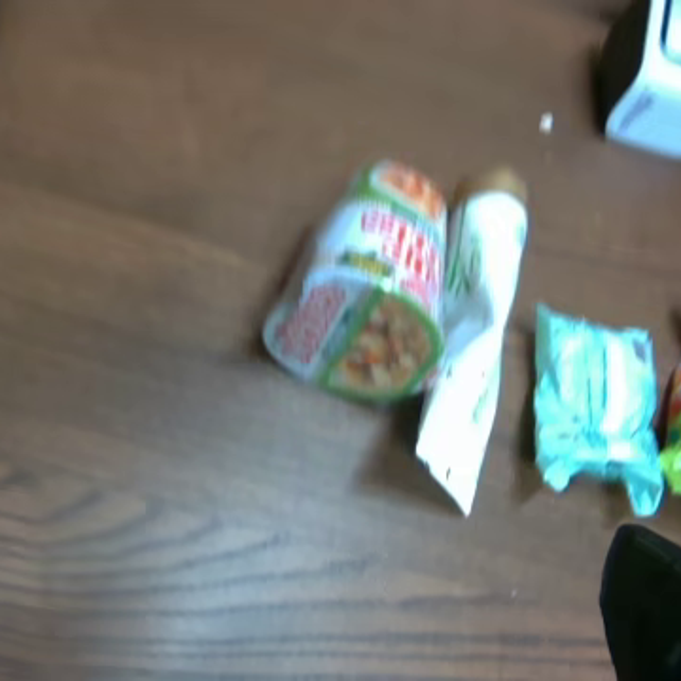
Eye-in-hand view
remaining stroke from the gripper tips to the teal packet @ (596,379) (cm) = 24.3
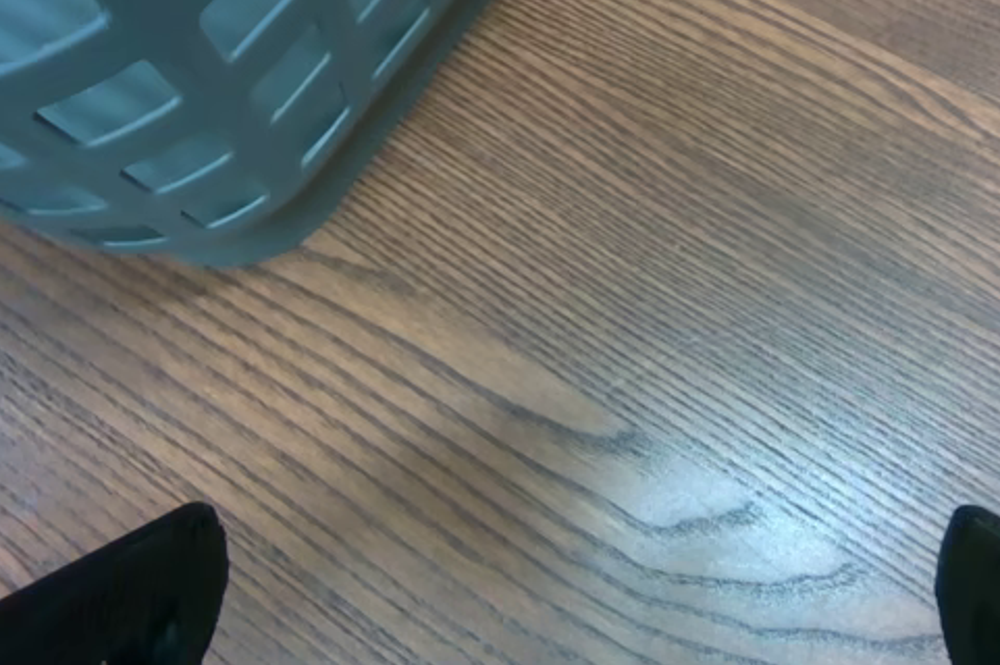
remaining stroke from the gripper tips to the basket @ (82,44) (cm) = 3.6
